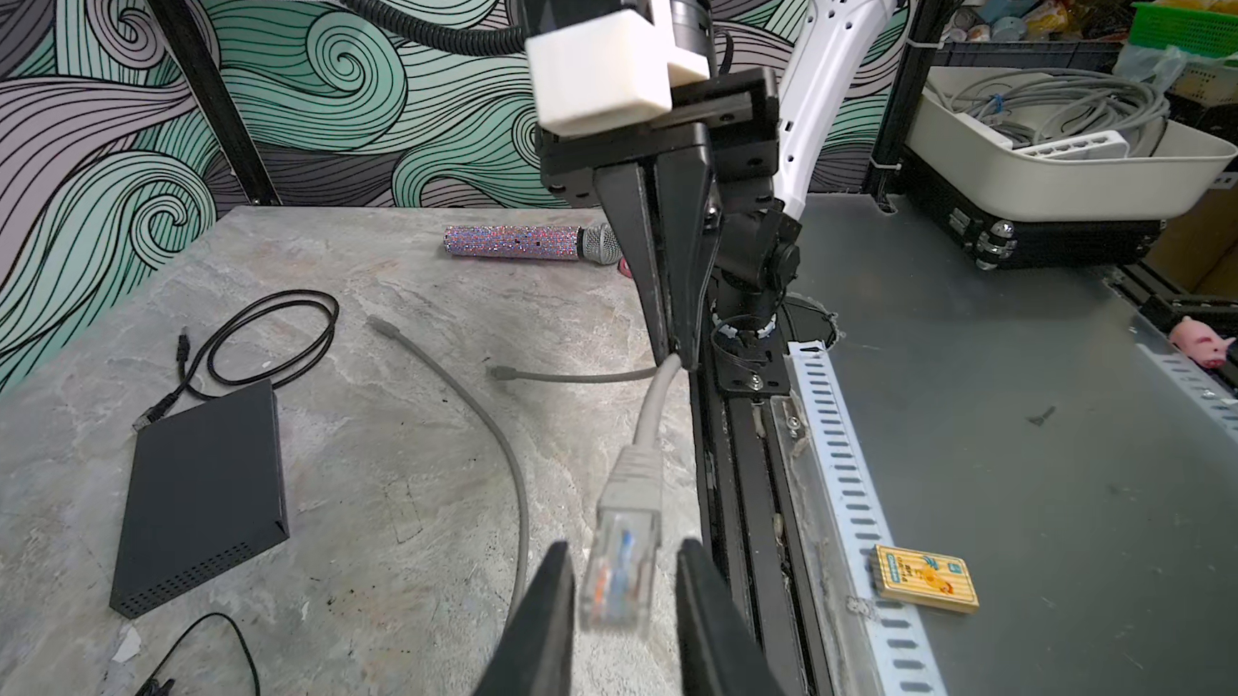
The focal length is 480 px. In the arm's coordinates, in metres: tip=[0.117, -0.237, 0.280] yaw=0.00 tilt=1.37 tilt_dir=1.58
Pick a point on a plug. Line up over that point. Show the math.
Plug: at (620, 572)
Spot straight below the gripper: (618, 561)
Error right in the image ≈ 0.000 m
Error up in the image ≈ -0.007 m
Image right, in the arm's axes = (cos(yaw), sin(yaw)) = (cos(0.00), sin(0.00)) = (1.000, 0.000)
Image up, in the arm's axes = (-sin(yaw), cos(yaw)) = (0.000, 1.000)
Move = error right × image right + error up × image up = 0.000 × (1.000, 0.000) + (-0.007) × (0.000, 1.000) = (0.000, -0.007) m
Goal = tip + move = (0.117, -0.237) + (0.000, -0.007) = (0.117, -0.244) m
Distance to move = √(0.000² + (-0.007)²) = 0.007 m
Lined up before moving (within 0.02 m)? 0.007 < 0.02, so yes
